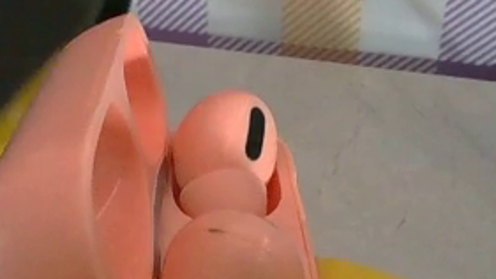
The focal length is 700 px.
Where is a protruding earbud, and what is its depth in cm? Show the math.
Location: (239, 189)
Opposite edges: (180, 193), (265, 191)
Size in the image = sqrt((265 - 180)**2 + (193 - 191)**2) = 85 px
Real size ~ 1.1 cm
Depth = focal length * real size / size in the image = 700 * 1.1 / 85 = 9.1 cm
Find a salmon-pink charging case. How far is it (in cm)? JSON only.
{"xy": [69, 233], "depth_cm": 5.6}
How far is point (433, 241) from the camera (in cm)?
49.7
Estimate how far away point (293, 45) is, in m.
0.800
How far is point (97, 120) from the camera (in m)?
0.067
